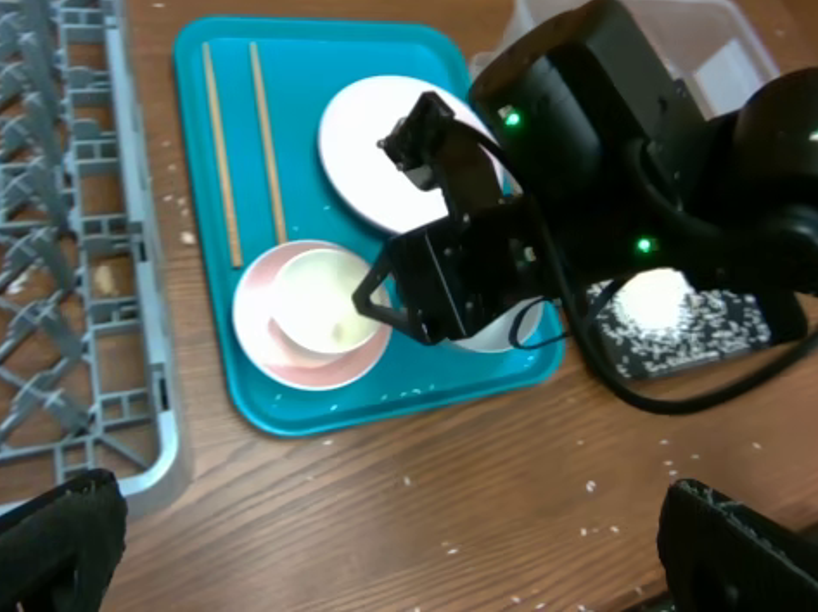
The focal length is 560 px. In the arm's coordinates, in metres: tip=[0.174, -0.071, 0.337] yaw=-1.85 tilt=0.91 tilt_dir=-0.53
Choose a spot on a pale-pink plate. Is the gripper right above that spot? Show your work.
Pale-pink plate: pixel (310, 370)
Going straight down, the gripper lands at: (240, 533)
Offset right in the picture ≈ 0.035 m
Offset up in the picture ≈ 0.111 m
Picture right, in the arm's axes = (cos(yaw), sin(yaw)) = (cos(-1.85), sin(-1.85)) = (-0.276, -0.961)
Picture up, in the arm's axes = (-sin(yaw), cos(yaw)) = (0.961, -0.276)
Move = offset right × picture right + offset up × picture up = 0.035 × (-0.276, -0.961) + 0.111 × (0.961, -0.276) = (0.097, -0.064) m
New position = tip + move = (0.174, -0.071) + (0.097, -0.064) = (0.271, -0.135) m
Length of the move = √(0.097² + (-0.064)²) = 0.116 m
Lined up (within 0.02 m)? 0.116 ≥ 0.02, so no
